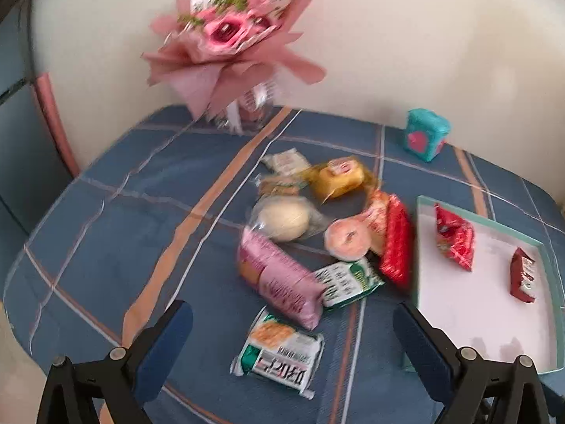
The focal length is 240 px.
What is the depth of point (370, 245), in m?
0.254
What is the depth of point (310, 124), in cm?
47.1
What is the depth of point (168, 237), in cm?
28.3
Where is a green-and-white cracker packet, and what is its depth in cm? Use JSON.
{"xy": [350, 282], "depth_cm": 22.6}
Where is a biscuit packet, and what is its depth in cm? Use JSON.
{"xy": [277, 352], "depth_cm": 18.4}
